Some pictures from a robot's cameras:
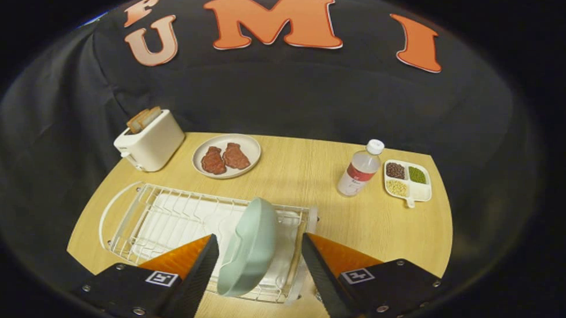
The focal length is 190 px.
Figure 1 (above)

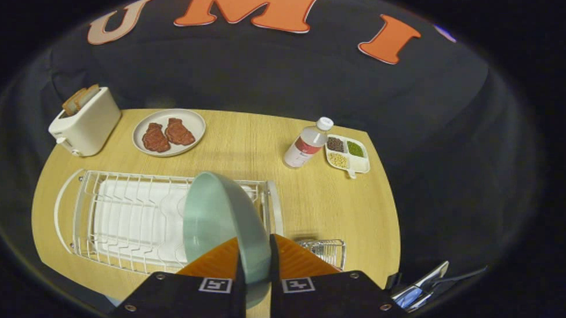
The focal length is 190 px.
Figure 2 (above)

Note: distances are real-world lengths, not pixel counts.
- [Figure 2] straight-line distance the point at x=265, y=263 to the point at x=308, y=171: 41.9cm
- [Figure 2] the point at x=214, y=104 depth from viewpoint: 55.5cm
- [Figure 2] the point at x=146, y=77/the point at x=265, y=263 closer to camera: the point at x=265, y=263
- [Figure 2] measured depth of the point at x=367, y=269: 40.5cm
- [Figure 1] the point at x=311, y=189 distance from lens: 45.5cm
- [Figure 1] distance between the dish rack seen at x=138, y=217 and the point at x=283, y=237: 40.0cm
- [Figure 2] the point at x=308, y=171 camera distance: 50.9cm
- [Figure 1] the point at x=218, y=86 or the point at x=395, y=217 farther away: the point at x=218, y=86
